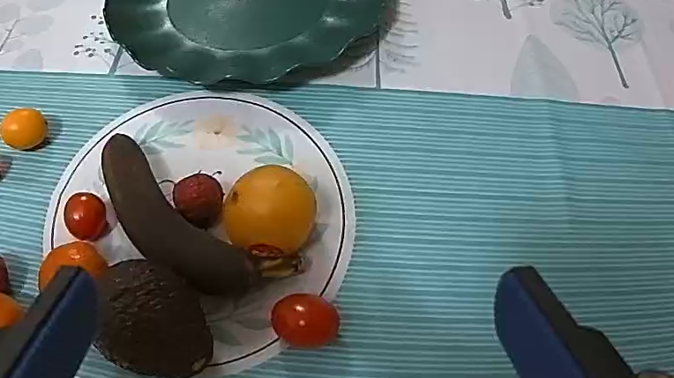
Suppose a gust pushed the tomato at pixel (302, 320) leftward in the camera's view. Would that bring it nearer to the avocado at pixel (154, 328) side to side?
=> Yes
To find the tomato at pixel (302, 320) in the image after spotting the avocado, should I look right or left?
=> Right
